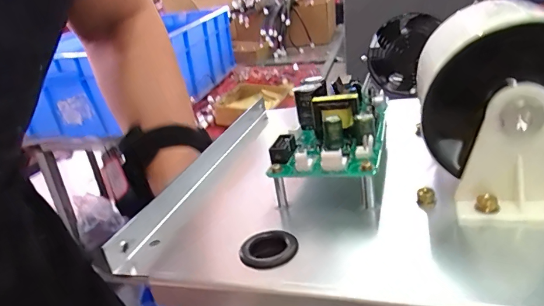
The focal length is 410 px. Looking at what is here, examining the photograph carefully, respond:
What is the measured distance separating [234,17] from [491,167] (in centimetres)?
149.2

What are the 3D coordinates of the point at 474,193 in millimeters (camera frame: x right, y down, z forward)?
(92, 18, 187)

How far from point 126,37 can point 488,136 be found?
303mm

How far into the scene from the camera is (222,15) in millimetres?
1244

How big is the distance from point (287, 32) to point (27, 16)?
1343 mm

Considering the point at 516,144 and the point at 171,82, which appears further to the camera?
the point at 171,82

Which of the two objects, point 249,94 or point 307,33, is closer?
point 249,94

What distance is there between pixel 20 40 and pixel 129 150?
0.178 meters

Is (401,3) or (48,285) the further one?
(401,3)

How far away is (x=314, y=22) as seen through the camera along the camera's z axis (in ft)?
4.936

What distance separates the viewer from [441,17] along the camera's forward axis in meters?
0.678

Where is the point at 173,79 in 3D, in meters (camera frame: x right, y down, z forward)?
(-0.090, -0.068, 0.375)

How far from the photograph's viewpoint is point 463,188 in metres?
0.189

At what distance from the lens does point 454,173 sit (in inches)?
7.45

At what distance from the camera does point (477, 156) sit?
183 millimetres

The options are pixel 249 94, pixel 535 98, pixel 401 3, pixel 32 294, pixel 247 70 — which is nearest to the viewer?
pixel 535 98

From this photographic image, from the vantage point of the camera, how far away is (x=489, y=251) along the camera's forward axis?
19.5 centimetres

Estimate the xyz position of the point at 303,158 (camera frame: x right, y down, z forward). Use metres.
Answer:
(0.015, 0.003, 0.200)

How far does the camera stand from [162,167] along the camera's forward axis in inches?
13.81

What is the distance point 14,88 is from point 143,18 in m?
0.190

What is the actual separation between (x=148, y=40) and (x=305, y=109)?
192 mm

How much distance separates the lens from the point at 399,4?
0.712 meters

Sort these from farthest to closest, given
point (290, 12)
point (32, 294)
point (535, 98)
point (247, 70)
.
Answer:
1. point (290, 12)
2. point (247, 70)
3. point (32, 294)
4. point (535, 98)
